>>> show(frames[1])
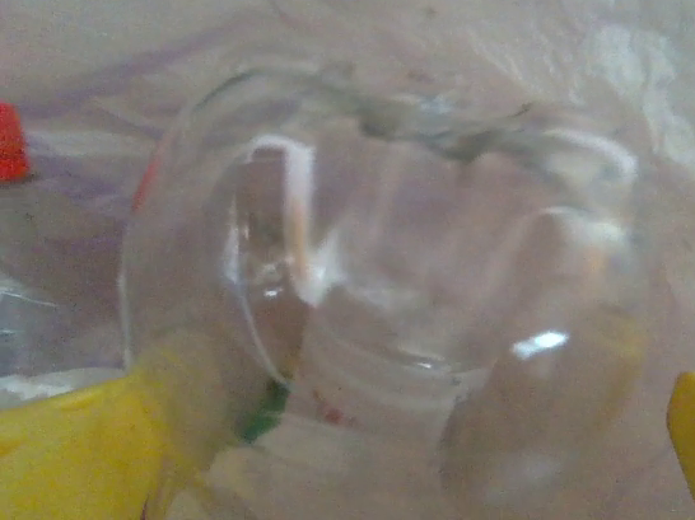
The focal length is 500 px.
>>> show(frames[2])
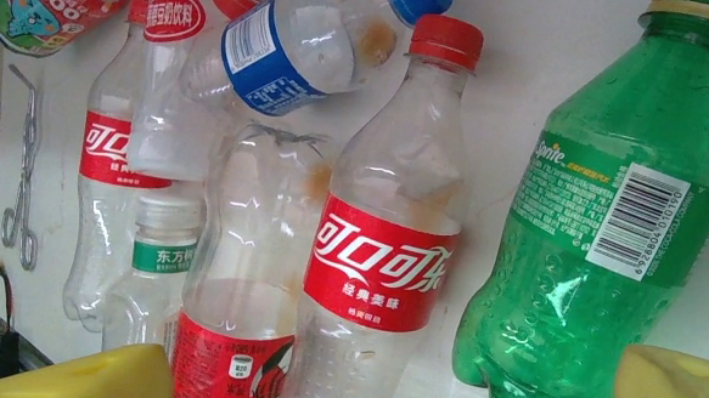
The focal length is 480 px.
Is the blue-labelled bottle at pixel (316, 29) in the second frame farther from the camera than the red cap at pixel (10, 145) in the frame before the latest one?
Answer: Yep.
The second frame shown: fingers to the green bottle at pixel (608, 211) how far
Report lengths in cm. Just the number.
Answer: 8.2
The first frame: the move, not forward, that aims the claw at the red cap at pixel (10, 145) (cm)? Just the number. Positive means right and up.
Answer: -10.3, +3.3
